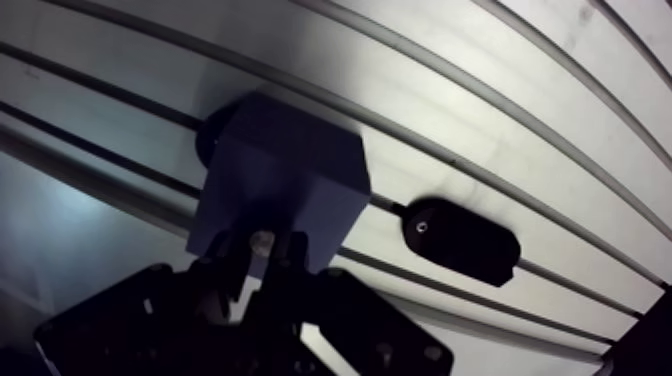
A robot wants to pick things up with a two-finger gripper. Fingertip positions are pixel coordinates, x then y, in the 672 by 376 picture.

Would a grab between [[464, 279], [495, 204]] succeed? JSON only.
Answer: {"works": true}

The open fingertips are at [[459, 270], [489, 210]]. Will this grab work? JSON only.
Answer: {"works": true}

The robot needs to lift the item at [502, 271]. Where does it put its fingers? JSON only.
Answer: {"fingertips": [[460, 280], [487, 197]]}

